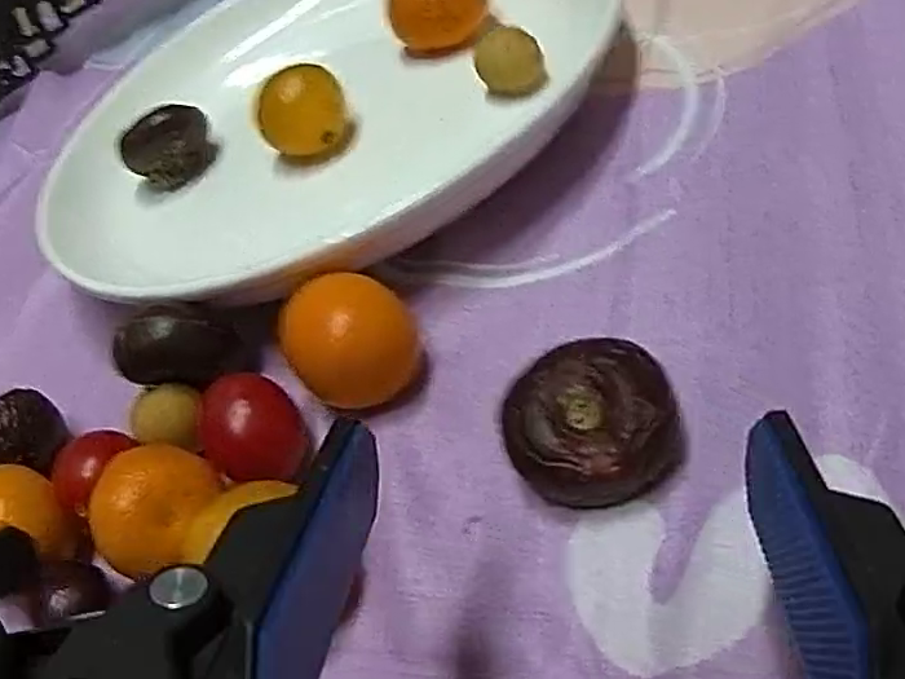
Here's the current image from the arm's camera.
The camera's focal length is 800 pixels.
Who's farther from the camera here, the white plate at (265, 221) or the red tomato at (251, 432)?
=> The white plate is deeper.
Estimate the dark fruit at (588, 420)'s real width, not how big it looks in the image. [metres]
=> Best guess: 0.039 m.
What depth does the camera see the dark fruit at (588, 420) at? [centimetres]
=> About 16.6 cm.
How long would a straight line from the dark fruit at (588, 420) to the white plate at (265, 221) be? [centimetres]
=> Best guess: 16.5 cm.
